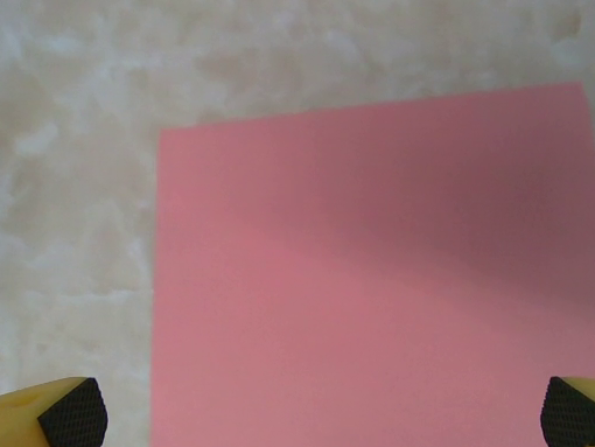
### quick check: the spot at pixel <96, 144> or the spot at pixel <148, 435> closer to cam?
spot at pixel <148, 435>

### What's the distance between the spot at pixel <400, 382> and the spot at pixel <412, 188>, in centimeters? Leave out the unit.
8.1

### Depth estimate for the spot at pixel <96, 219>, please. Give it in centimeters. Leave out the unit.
22.7

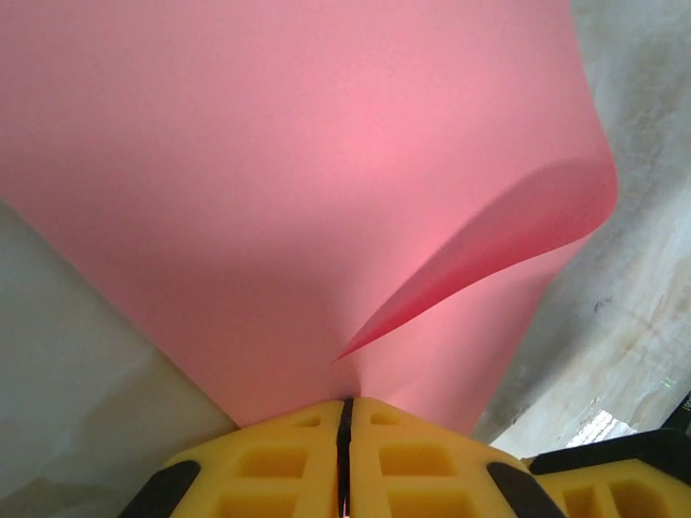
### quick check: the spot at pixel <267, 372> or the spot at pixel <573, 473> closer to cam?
spot at pixel <267, 372>

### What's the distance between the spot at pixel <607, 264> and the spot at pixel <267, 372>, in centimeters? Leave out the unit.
13.4

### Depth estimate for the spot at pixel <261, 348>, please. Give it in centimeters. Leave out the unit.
7.4

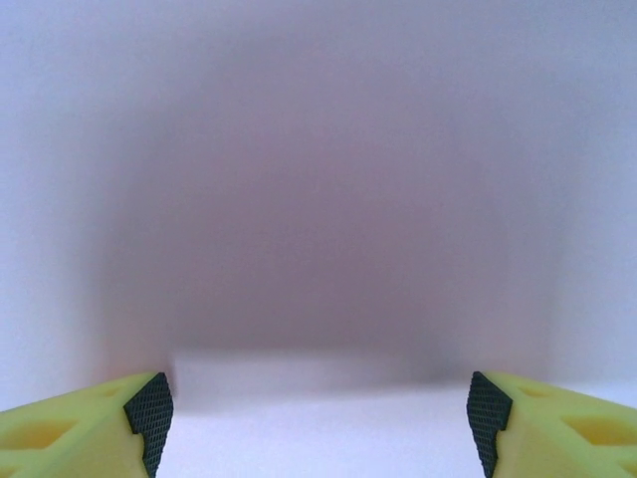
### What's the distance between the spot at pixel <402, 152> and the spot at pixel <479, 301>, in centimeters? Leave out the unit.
4.2

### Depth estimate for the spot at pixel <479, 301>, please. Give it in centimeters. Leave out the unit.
9.7

